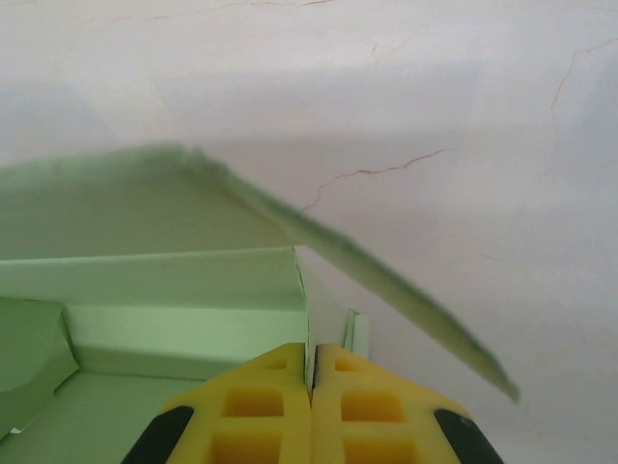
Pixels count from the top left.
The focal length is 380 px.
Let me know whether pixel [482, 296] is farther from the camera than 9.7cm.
yes

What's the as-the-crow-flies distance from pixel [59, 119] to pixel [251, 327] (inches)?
9.3

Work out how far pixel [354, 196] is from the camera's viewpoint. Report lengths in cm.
21.3

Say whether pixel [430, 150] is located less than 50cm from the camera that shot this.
yes

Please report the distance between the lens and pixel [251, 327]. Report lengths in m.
0.188

